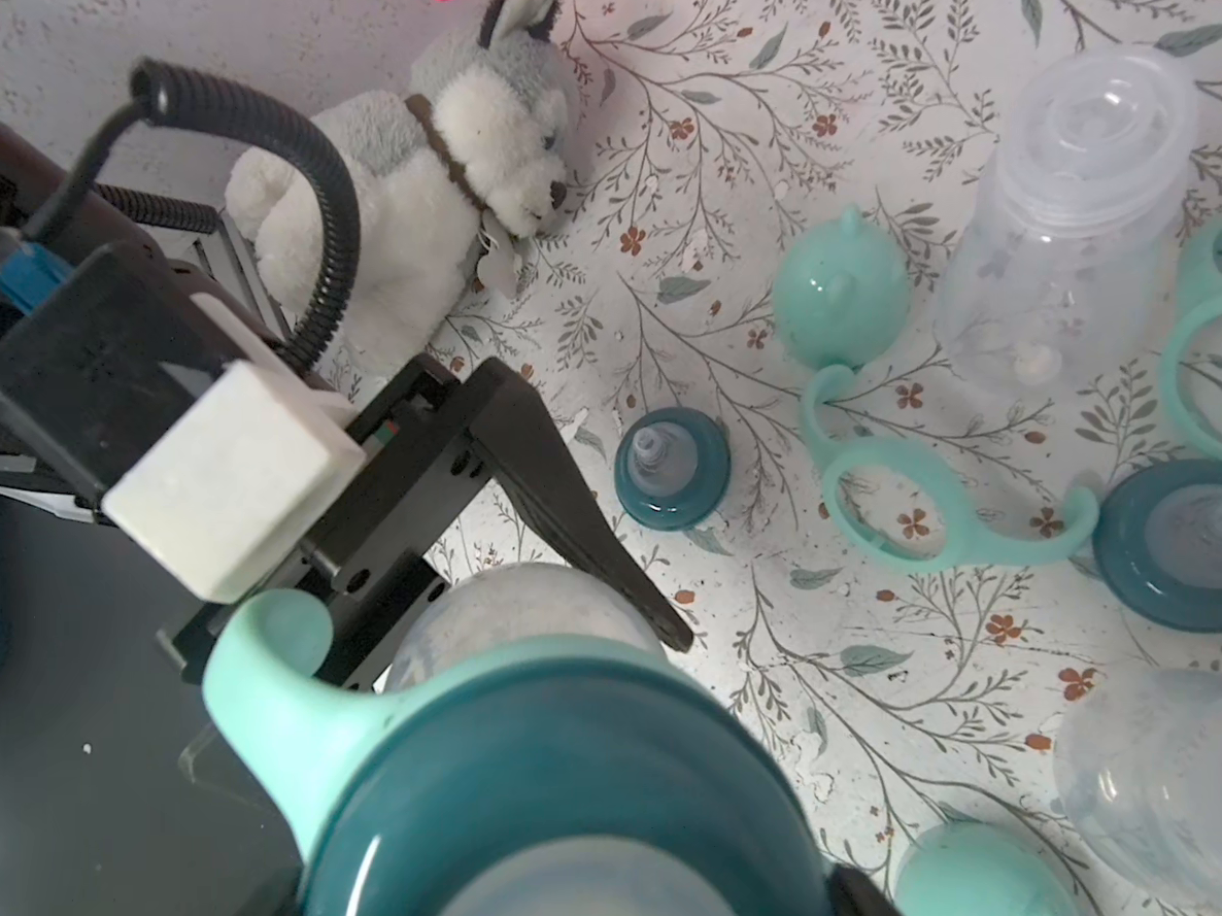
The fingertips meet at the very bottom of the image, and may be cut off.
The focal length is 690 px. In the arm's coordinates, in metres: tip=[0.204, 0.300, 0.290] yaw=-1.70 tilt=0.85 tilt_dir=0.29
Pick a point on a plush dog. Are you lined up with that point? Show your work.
Plush dog: pixel (443, 159)
Going straight down, the gripper lands at: (571, 912)
Gap right in the image ≈ -0.175 m
Gap up in the image ≈ 0.342 m
Image right, in the arm's axes = (cos(yaw), sin(yaw)) = (cos(-1.70), sin(-1.70)) = (-0.129, -0.992)
Image up, in the arm's axes = (-sin(yaw), cos(yaw)) = (0.992, -0.129)
Move = gap right × image right + gap up × image up = -0.175 × (-0.129, -0.992) + 0.342 × (0.992, -0.129) = (0.362, 0.129) m
Target = tip + move = (0.204, 0.300) + (0.362, 0.129) = (0.566, 0.429) m
Distance to move = √(0.362² + 0.129²) = 0.384 m
Lined up (within 0.02 m)? 0.384 ≥ 0.02, so no
